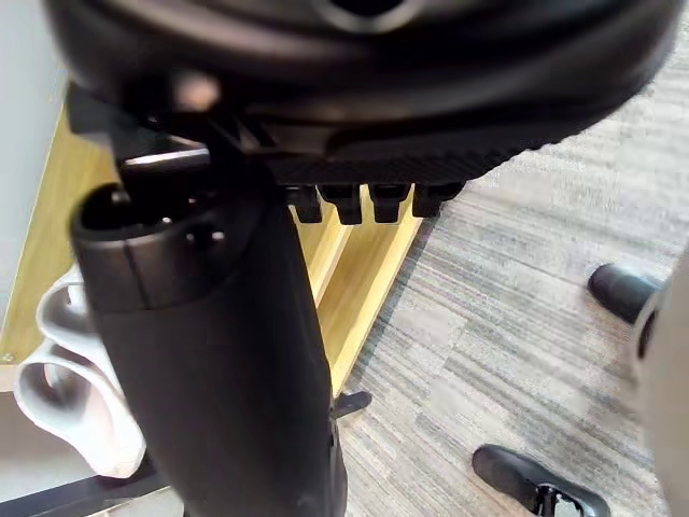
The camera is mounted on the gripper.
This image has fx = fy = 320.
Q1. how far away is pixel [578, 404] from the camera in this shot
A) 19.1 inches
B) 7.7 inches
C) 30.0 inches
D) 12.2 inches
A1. A

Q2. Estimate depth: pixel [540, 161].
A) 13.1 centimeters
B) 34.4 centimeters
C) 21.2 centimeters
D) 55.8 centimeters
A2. D

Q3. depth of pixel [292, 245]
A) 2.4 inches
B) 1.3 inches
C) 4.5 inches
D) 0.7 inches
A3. A

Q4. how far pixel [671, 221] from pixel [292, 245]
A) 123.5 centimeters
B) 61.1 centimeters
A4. B

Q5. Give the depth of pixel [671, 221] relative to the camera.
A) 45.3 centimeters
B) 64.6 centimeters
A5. A

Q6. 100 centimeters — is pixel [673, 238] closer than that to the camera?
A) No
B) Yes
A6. B

